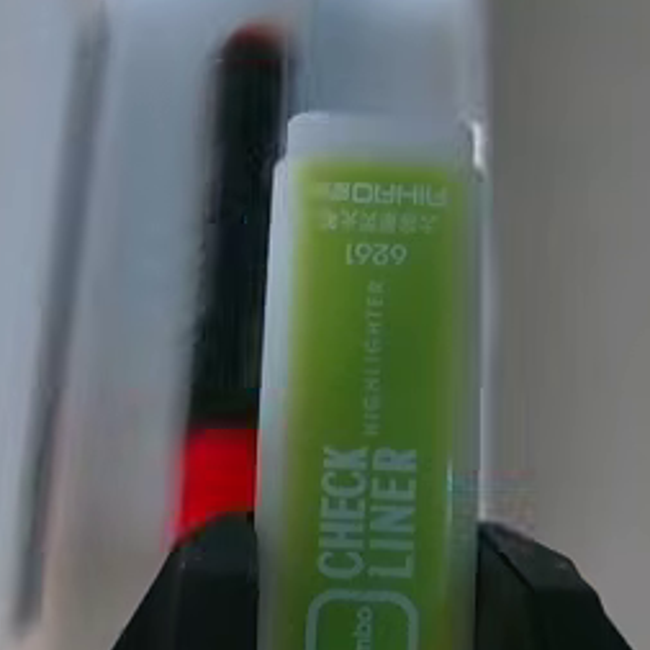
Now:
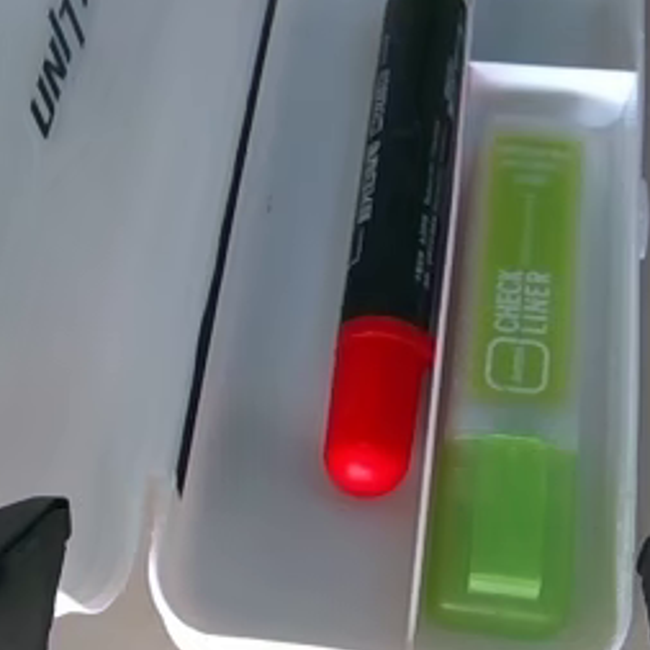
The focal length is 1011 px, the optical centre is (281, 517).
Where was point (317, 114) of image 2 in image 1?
[156, 185]
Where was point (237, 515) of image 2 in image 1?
[101, 639]
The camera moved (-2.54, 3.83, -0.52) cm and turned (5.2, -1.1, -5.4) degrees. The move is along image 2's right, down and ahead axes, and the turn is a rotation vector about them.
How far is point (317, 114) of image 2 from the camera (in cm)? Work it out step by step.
Match in image 1: (156, 185)
Lens distortion: small
With the camera's turn undone = (156, 185) rotated by (-5.2, 1.1, 5.4) degrees = (205, 275)
Shift in y = 275 - 114 = 161 px
Pixels from centre = 275 - 517 = -242 px
Depth = (focal length * move down - pixels from centre * move ahead) / shift = (1011 * 3.83 - (-242) * (-0.52)) / 161 = (3872.13 - 125.84) / 161 = 3746.29 / 161 = 23.3 cm
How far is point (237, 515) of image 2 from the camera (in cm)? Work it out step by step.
Match in image 1: (101, 639)
Lens distortion: small
With the camera's turn undone = (101, 639) rotated by (-5.2, 1.1, 5.4) degrees = (103, 716)
Shift in y = 716 - 515 = 201 px
Pixels from centre = 716 - 517 = 199 px
Depth = (focal length * move down - pixels from centre * move ahead) / shift = (1011 * 3.83 - 199 * (-0.52)) / 201 = (3872.13 - (-103.48)) / 201 = 3975.61 / 201 = 19.8 cm
